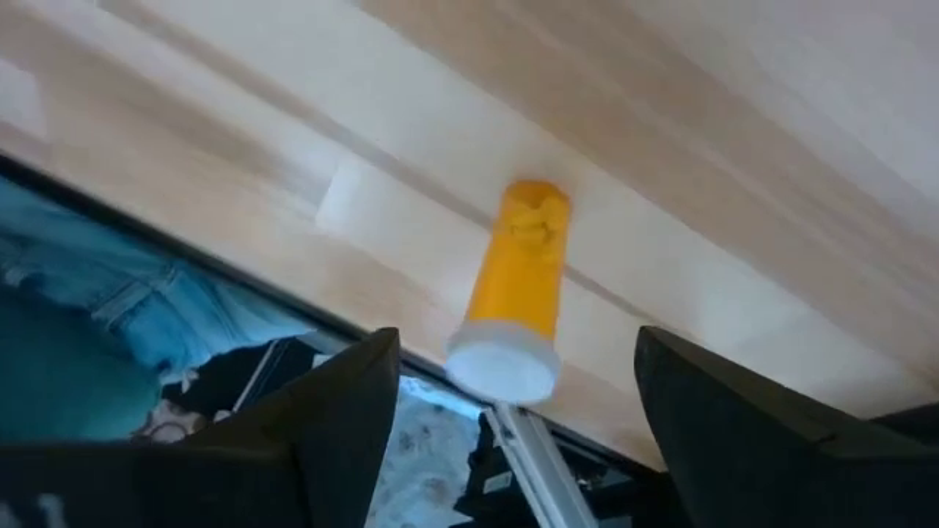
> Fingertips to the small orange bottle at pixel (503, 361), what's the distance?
6mm
